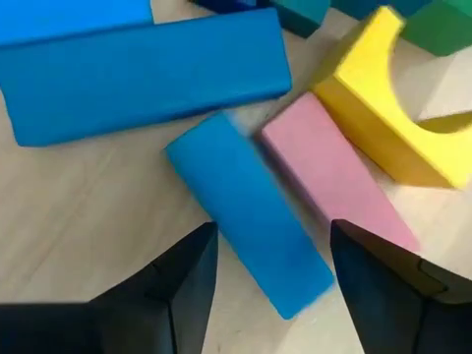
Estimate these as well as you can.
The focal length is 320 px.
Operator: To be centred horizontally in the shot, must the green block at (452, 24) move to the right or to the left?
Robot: Left
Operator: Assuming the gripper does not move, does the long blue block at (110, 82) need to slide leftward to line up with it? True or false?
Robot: False
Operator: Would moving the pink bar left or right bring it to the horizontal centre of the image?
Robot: Left
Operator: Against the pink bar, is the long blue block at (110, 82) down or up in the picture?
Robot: Up
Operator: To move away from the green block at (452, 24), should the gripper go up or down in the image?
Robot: Down
